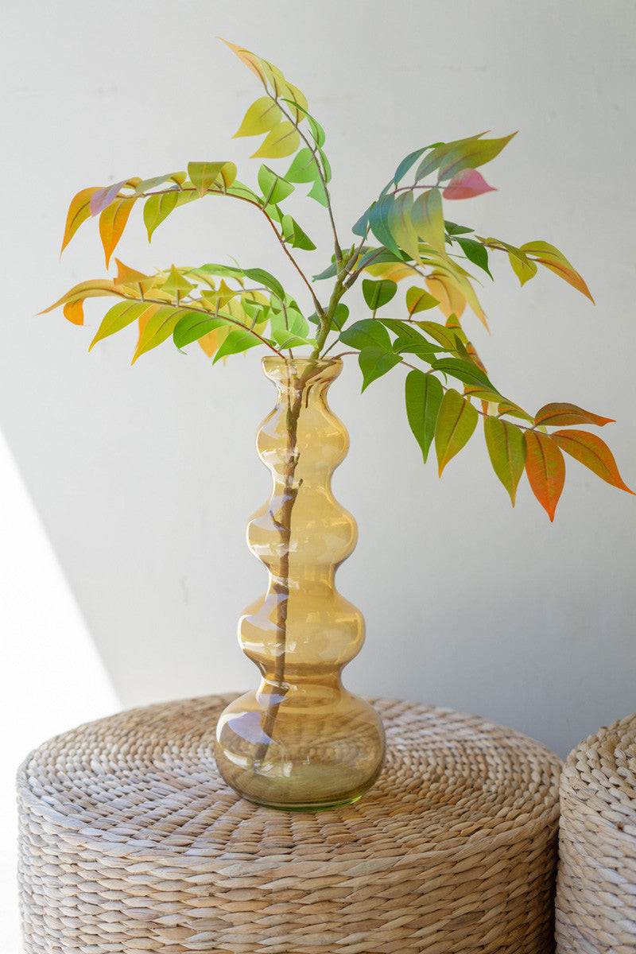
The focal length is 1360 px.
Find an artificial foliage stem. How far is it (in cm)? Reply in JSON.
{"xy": [283, 564], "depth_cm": 104.0}
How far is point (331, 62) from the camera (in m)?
1.32
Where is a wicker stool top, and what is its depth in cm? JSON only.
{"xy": [216, 826], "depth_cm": 99.1}
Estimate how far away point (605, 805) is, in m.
0.94
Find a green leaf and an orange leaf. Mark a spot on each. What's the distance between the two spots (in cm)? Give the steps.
Green leaf: at (462, 156), depth ≈ 87.8 cm
Orange leaf: at (544, 469), depth ≈ 93.7 cm
Gap across the image ≈ 21.2 cm
Depth gap = 93.7 - 87.8 = 5.9 cm
Distance = √(gap across the image² + depth gap²) = √(21.2² + 5.9²) = 22.0 cm
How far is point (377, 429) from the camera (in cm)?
136.1
